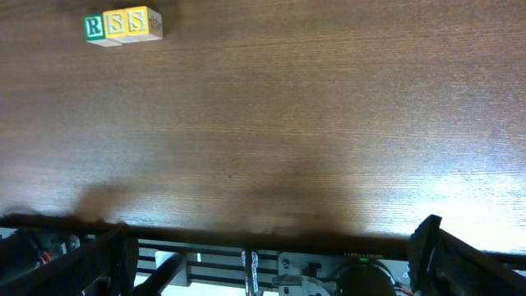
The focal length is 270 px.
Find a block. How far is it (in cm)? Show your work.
Pixel: (145, 20)
Edges: (127, 24), (161, 22)
Size in pixels = √((161 − 127)² + (24 − 22)²) = 34 px
True size ≈ 4.1 cm
Distance from the camera = focal length × true size ÷ size in pixels = 270 × 4.1 ÷ 34 = 32.6 cm
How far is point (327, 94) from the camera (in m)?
0.314
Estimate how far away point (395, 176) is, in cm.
31.1
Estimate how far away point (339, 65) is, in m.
0.306
